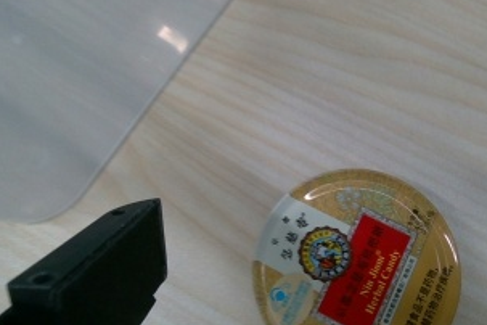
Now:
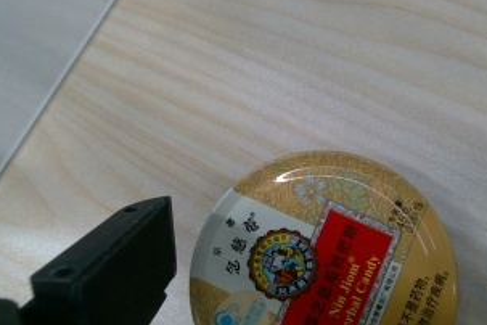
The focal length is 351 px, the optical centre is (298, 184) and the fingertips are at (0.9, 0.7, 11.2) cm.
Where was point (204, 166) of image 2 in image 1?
[258, 178]
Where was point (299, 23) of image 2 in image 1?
[337, 70]
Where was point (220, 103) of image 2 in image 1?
[273, 129]
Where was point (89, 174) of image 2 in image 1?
[165, 180]
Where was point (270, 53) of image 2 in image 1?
[314, 93]
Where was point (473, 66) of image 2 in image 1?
[474, 110]
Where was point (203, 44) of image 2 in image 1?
[260, 83]
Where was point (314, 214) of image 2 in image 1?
[350, 216]
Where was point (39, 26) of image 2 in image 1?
[133, 64]
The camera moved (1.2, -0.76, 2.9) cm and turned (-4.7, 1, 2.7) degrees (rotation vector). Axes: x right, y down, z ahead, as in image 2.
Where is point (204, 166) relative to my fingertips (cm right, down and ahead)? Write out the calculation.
Same point in image 1: (258, 178)
Lens distortion: small
Without the rotation = (258, 178) rotated by (4.7, -1, -2.7) degrees = (251, 151)
Parallax in x = 251 - 204 = 47 px
Pixels from centre = 251 - 298 = -47 px
Depth = (focal length · move right - pixels from centre · move ahead) / parallax = (351 · 1.2 - (-47) · 2.9) / 47 = (421.2 - (-136.3)) / 47 = 557.5 / 47 = 11.9 cm
Right of the camera = (x - centre x) · depth / focal length = (204 - 298) · 11.9 / 351 = -3.2 cm
Down from the camera = (y - centre y) · depth / focal length = (166 - 184) · 11.9 / 351 = -0.6 cm
From the fingertips = (right, down, depth) - fingertips = (-3.2, -0.6, 11.9) - (0.9, 0.7, 11.2) = (-4.1, -1.3, 0.7) cm
Between the fingers? maybe
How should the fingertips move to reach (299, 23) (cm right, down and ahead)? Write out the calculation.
Same point in image 1: (337, 70)
Lens distortion: small
Without the rotation = (337, 70) rotated by (4.7, -1, -2.7) degrees = (326, 36)
Parallax in x = 326 - 299 = 27 px
Pixels from centre = 326 - 298 = 28 px
Depth = (focal length · move right - pixels from centre · move ahead) / parallax = (351 · 1.2 - 28 · 2.9) / 27 = (421.2 - 81.2) / 27 = 340 / 27 = 12.6 cm
Right of the camera = (x - centre x) · depth / focal length = (299 - 298) · 12.6 / 351 = 0.0 cm
Down from the camera = (y - centre y) · depth / focal length = (23 - 184) · 12.6 / 351 = -5.8 cm
From the fingertips = (right, down, depth) - fingertips = (0.0, -5.8, 12.6) - (0.9, 0.7, 11.2) = (-0.9, -6.5, 1.4) cm
Between the fingers? no
